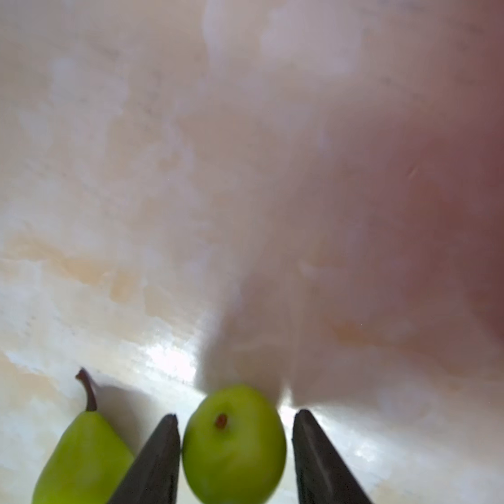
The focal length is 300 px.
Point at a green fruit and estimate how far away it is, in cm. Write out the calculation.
Location: (234, 445)
Edge pixels: (183, 461), (285, 441)
Apparent size = √((285 - 183)² + (461 - 441)²) = 104 px
Actual size ≈ 3.0 cm
Depth = focal length × actual size / apparent size = 300 × 3.0 / 104 = 8.7 cm
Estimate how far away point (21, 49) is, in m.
0.096
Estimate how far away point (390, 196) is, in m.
0.087
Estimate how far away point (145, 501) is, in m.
0.064
